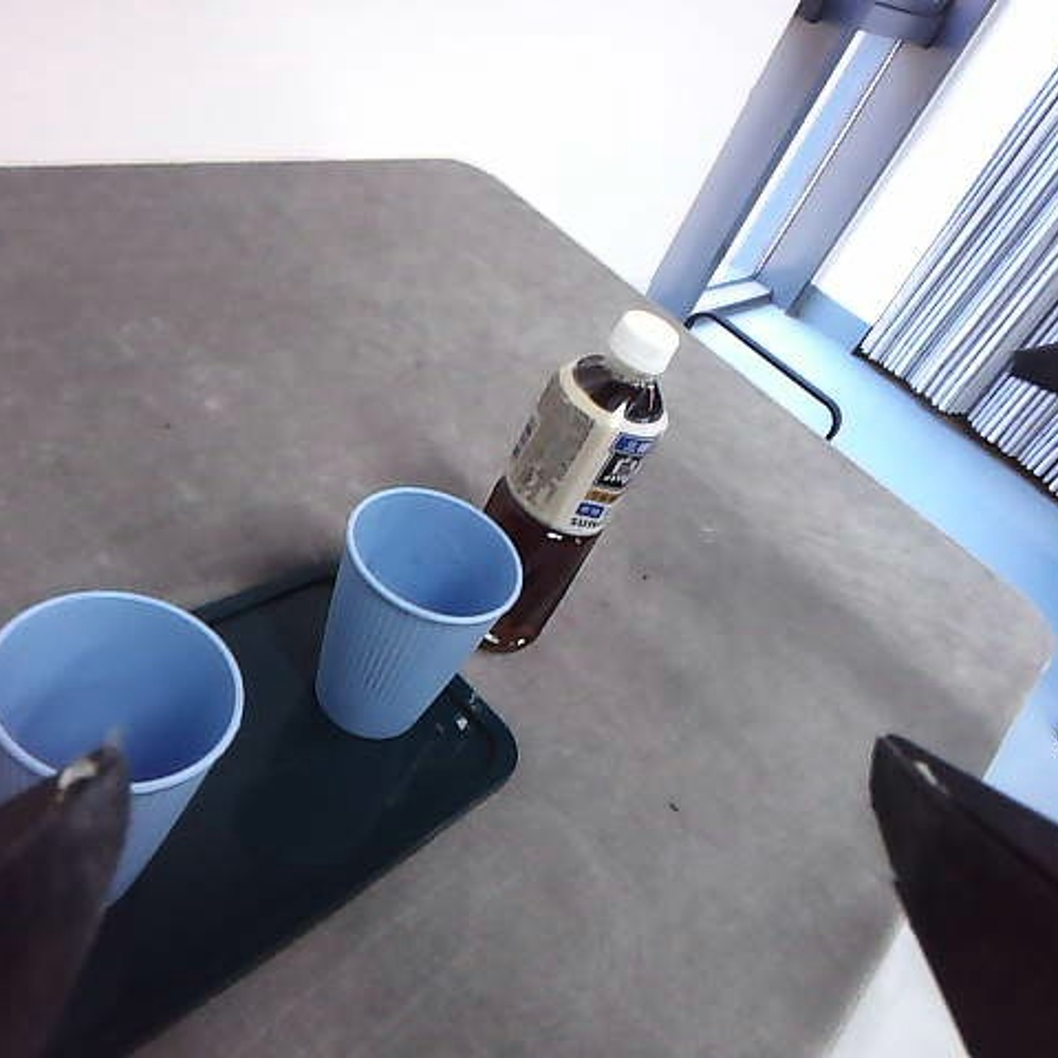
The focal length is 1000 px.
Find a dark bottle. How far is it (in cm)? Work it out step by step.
Location: (576, 472)
Edge pixels: (514, 449), (612, 508)
Apparent size = sqrt((612 - 514)**2 + (508 - 449)**2) = 114 px
Real size ~ 6.1 cm
Distance = focal length * real size / apparent size = 1000 * 6.1 / 114 = 53.5 cm
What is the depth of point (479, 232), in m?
1.017
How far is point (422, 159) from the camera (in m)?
1.097
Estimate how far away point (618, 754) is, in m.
0.566
